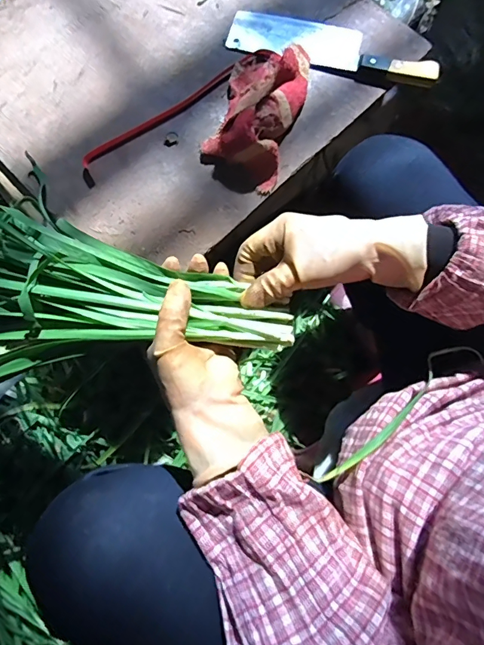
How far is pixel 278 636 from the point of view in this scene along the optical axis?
29.8 centimetres

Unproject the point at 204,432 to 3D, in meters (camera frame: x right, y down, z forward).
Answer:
(-0.031, 0.084, 0.336)

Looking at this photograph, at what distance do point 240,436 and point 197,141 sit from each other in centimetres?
34.7

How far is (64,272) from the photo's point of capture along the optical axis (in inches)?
13.62

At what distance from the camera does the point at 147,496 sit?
0.35 metres

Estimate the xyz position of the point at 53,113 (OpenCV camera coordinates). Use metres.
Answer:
(-0.239, -0.266, 0.477)

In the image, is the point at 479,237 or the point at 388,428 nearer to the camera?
the point at 479,237

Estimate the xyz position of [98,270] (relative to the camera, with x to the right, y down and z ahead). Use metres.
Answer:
(-0.124, -0.045, 0.343)

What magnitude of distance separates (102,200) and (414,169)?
34.2 centimetres

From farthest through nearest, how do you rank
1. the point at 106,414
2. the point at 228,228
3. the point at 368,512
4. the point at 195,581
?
1. the point at 106,414
2. the point at 228,228
3. the point at 368,512
4. the point at 195,581

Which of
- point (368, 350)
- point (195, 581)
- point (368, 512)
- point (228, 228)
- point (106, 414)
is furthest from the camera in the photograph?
point (368, 350)

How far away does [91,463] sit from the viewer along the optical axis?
64.1 centimetres

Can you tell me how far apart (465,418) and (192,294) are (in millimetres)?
254

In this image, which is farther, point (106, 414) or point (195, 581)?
point (106, 414)

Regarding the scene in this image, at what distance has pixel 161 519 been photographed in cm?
33.9

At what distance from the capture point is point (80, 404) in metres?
0.67

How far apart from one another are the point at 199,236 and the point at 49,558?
32.5 cm

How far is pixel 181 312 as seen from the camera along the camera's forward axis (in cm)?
33.6

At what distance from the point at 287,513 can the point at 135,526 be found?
11.4 cm

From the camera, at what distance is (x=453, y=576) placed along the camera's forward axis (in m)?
0.26

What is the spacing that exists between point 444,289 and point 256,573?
0.831 ft

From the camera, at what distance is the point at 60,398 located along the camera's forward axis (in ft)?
2.19
